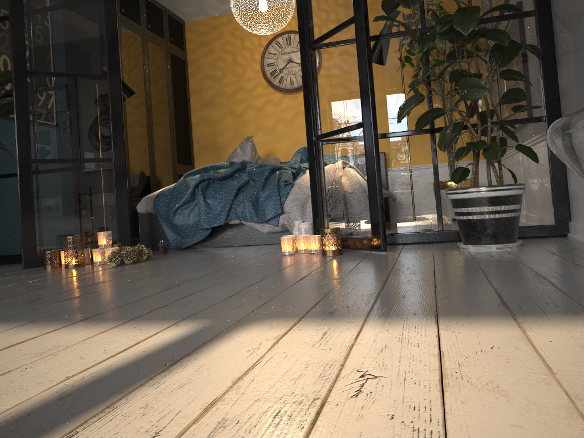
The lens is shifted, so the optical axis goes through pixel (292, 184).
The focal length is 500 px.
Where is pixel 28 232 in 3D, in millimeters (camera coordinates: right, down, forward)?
(-1597, 294, 3061)

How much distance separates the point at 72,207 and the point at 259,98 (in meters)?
3.16

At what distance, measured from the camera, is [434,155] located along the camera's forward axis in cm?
286

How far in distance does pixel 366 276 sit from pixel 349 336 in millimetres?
790

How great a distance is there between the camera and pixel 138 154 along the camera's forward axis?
16.3 feet

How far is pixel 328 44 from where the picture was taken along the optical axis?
285 cm

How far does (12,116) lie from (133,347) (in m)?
3.18

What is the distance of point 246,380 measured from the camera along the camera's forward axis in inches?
31.7

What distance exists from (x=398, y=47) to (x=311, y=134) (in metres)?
0.71

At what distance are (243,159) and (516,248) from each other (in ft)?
10.3

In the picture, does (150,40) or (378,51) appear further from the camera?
(150,40)

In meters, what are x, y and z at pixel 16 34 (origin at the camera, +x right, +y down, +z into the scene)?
(-1.70, -0.92, 3.10)

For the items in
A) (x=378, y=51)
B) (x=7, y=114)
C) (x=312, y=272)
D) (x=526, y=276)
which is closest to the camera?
(x=526, y=276)

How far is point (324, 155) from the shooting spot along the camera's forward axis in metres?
2.93

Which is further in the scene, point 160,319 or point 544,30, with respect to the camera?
point 544,30

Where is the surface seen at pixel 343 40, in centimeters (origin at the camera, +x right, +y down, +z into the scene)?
(28, -78, 272)

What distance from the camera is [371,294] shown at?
1.45 meters

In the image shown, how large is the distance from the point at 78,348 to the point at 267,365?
0.48 meters

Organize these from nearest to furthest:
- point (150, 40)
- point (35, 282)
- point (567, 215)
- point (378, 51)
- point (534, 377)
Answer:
point (534, 377)
point (35, 282)
point (567, 215)
point (378, 51)
point (150, 40)

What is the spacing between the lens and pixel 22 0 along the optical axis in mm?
3135

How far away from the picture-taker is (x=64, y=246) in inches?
117

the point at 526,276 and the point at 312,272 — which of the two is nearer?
the point at 526,276

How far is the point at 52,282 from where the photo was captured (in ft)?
7.67
